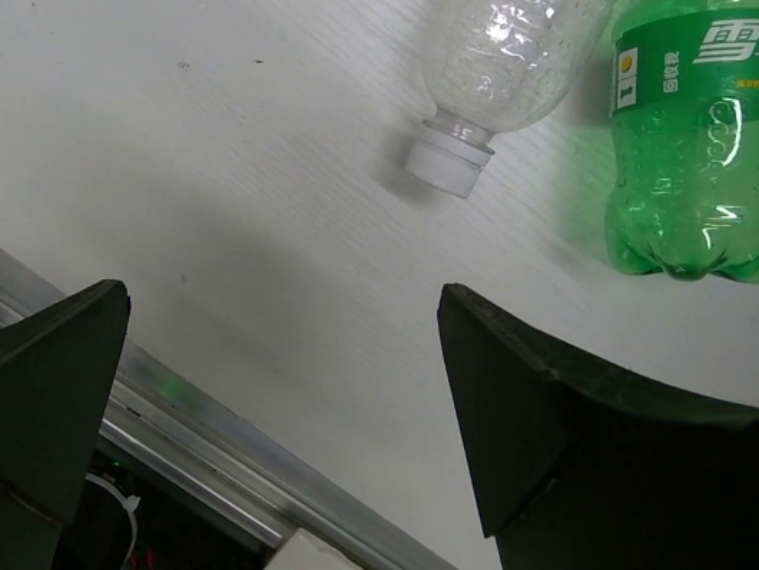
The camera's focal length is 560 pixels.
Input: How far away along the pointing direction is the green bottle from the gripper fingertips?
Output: about 5.8 centimeters
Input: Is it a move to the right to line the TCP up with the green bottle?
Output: yes
